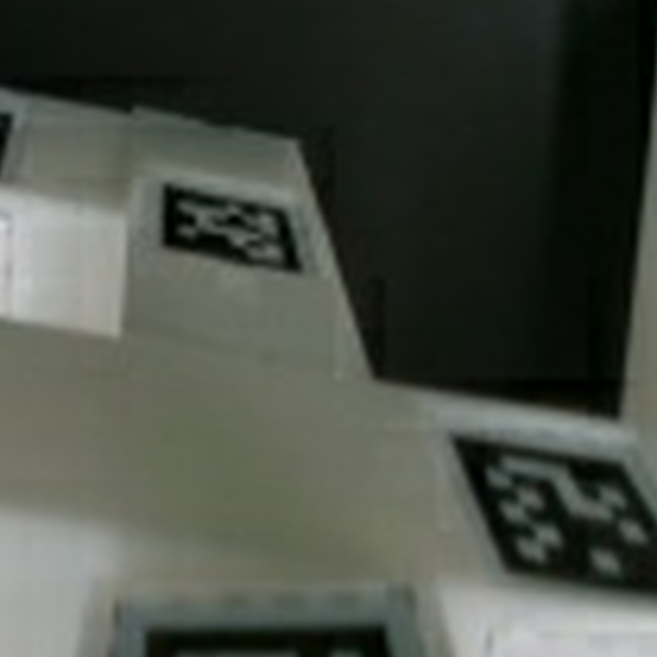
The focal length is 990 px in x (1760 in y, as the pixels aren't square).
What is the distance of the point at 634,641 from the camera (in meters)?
0.10

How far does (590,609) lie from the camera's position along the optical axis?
0.10 m

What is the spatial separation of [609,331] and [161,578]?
0.418 ft

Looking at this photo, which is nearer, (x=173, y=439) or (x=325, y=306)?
(x=173, y=439)

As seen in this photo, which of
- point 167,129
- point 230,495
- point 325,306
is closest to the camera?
point 230,495

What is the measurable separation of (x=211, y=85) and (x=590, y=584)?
0.314ft

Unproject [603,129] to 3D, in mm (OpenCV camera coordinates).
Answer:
(49, -20, 192)

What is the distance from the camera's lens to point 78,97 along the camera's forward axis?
0.17 meters

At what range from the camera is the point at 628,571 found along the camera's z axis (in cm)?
10.8

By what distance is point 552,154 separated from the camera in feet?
0.63

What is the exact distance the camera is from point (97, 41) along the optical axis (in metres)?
0.17

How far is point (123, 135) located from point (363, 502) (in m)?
0.08

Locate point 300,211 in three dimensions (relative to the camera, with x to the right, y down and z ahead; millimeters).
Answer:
(-4, -10, 154)

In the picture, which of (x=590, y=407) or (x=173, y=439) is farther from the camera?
(x=590, y=407)

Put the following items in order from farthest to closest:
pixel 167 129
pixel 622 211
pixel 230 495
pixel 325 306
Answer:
pixel 622 211
pixel 167 129
pixel 325 306
pixel 230 495

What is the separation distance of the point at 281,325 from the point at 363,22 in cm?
6.0

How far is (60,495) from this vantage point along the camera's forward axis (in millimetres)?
92

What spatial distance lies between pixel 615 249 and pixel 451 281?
0.03m

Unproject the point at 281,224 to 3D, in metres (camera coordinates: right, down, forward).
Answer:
(-0.007, -0.009, 0.150)

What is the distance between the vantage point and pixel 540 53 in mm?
187

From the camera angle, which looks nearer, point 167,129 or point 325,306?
point 325,306

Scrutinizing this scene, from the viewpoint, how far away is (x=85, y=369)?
0.11 meters
